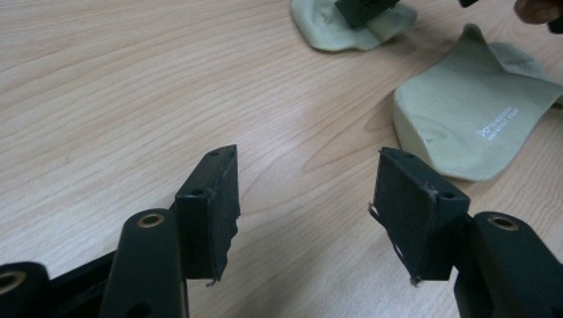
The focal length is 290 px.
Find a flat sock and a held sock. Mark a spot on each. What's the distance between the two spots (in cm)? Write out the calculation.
Flat sock: pixel (472, 118), depth ≈ 18.5 cm
Held sock: pixel (332, 29), depth ≈ 21.1 cm
Gap across the image ≈ 11.0 cm
Depth gap = 21.1 - 18.5 = 2.6 cm
Total distance = √(gap across the image² + depth gap²) = √(11.0² + 2.6²) = 11.3 cm
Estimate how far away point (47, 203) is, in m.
0.111
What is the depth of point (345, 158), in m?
0.152
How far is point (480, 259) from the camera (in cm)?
6.1
